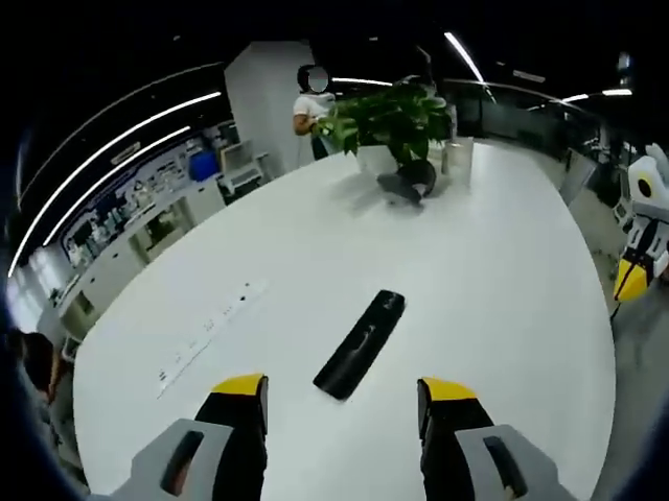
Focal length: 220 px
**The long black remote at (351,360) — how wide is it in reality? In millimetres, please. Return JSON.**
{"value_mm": 39}

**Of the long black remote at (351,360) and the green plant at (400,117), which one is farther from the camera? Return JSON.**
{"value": "green plant"}

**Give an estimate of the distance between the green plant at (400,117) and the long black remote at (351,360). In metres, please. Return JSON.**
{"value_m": 0.510}

